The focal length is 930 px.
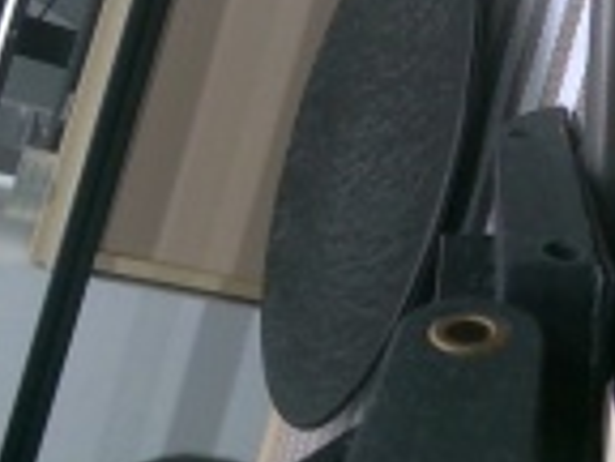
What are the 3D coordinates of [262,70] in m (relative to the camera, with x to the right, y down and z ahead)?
(-0.066, -0.251, 1.472)

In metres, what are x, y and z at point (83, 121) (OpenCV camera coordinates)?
(-0.307, -0.157, 1.383)

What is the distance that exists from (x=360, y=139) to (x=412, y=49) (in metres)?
0.05

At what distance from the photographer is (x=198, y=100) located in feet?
4.77

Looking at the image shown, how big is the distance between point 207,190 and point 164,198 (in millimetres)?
64

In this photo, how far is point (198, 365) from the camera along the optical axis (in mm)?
1484

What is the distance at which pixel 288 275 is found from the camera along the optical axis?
16.55 inches

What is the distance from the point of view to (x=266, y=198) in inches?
59.41

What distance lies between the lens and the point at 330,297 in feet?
1.21

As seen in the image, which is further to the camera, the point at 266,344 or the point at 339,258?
the point at 266,344

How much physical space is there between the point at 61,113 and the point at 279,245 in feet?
4.37

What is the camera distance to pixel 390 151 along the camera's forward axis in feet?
1.17

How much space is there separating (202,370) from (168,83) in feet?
1.42

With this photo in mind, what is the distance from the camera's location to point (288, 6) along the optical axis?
1.46 meters

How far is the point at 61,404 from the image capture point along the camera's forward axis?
1.45 m

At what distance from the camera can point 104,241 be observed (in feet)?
4.77

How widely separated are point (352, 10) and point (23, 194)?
1.09 meters

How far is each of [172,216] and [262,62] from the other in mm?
271

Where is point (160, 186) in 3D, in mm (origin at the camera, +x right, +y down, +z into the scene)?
(-212, -71, 1459)
